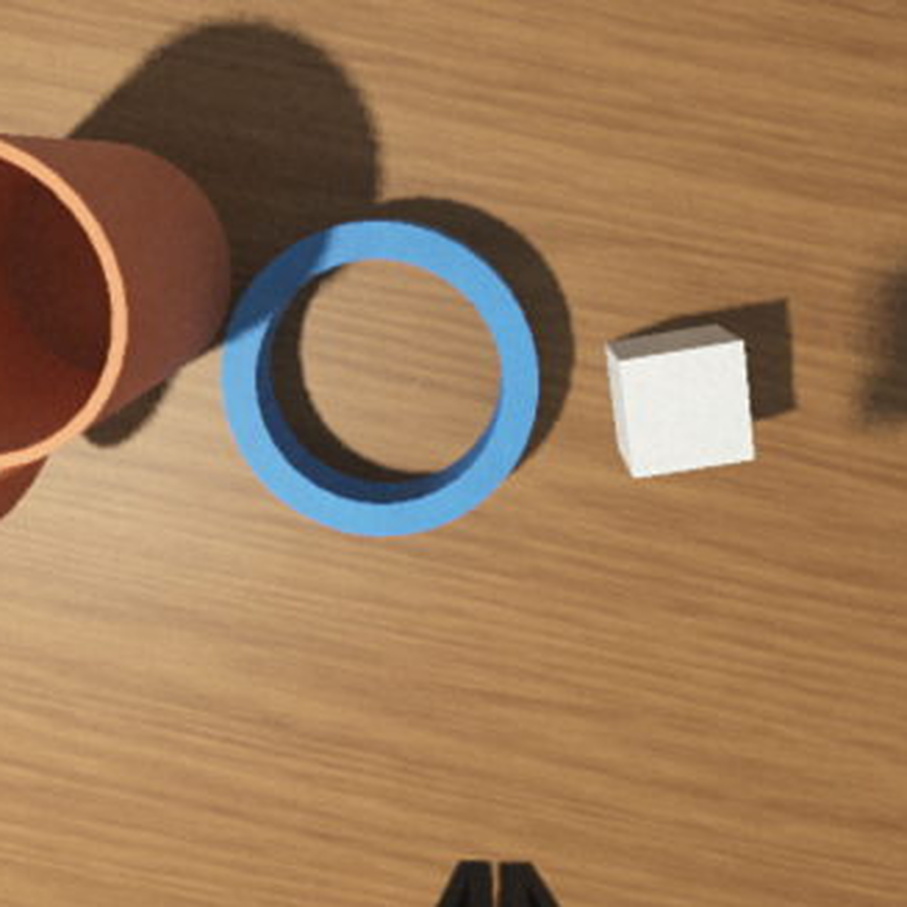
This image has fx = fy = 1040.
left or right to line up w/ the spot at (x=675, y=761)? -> Right.
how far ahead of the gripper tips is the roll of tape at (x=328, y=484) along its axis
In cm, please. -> 17.8 cm.
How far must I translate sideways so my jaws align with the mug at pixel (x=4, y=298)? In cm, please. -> 14.9 cm to the left.
